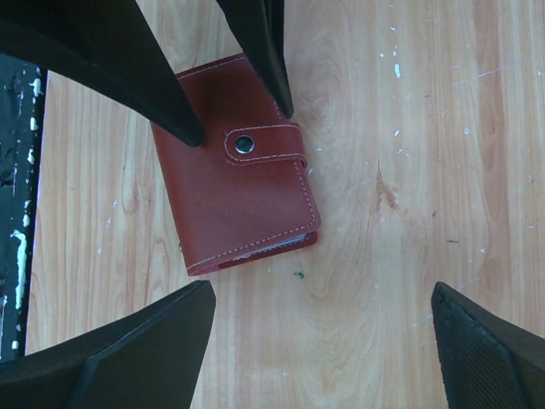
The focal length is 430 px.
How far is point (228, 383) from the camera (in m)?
0.234
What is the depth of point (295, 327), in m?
0.237
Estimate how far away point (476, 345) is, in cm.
10.0
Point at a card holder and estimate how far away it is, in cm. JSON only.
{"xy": [237, 183], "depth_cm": 22.2}
